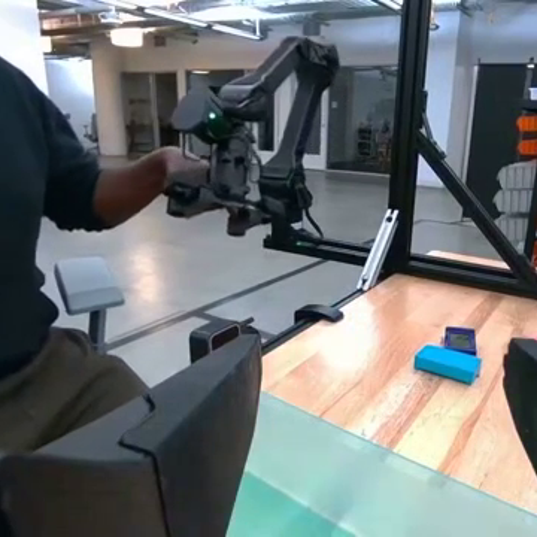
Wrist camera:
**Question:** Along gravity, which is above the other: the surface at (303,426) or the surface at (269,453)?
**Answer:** The surface at (303,426) is higher.

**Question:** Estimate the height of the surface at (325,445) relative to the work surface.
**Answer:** It's 53 mm up.

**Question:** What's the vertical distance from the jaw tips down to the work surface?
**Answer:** The drop is 203 mm.

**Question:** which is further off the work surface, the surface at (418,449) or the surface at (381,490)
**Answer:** The surface at (381,490) is higher.

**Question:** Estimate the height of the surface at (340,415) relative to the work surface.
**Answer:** It's 0 mm up.

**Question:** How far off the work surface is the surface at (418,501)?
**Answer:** Its height is 49 mm.

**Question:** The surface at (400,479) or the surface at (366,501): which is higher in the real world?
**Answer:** The surface at (400,479) is higher.

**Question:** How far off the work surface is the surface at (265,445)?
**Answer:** It's 30 mm up.

